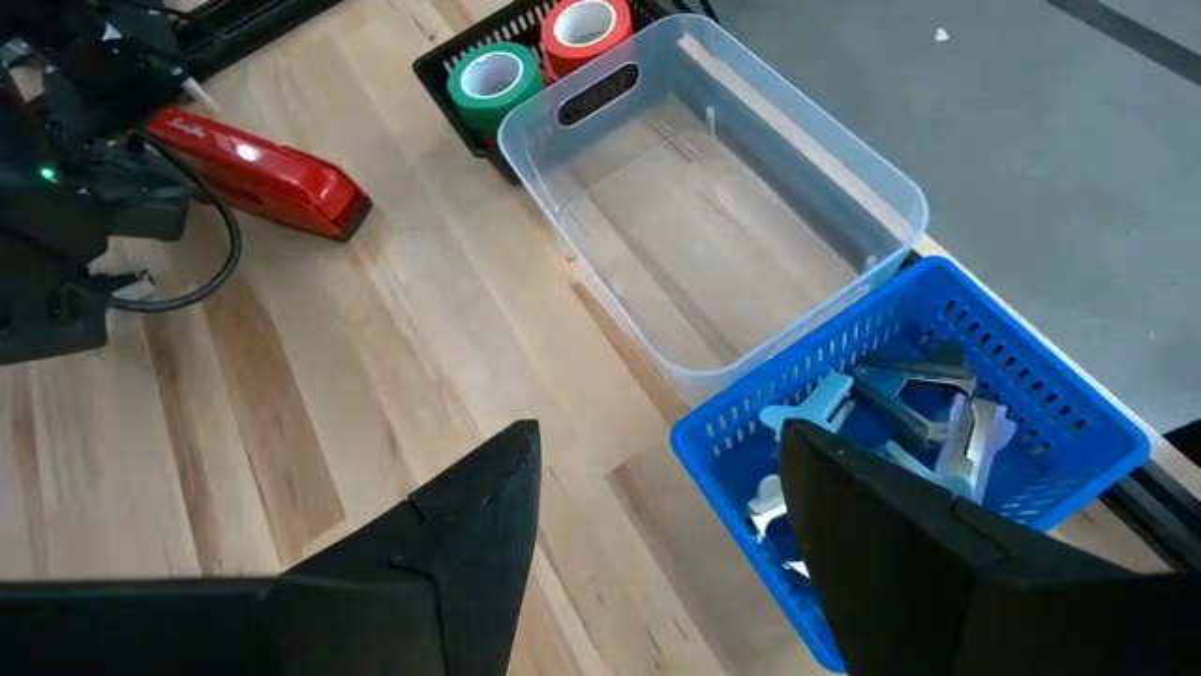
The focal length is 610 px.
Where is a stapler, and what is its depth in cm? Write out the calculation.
Pixel: (254, 168)
Endpoints: (146, 135), (367, 215)
Size in pixels = √((367 − 146)² + (215 − 135)²) = 235 px
Actual size ≈ 17.0 cm
Depth = focal length × actual size / size in pixels = 610 × 17.0 / 235 = 44.1 cm
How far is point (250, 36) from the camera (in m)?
0.544
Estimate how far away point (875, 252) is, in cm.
32.3
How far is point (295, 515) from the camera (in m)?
0.347
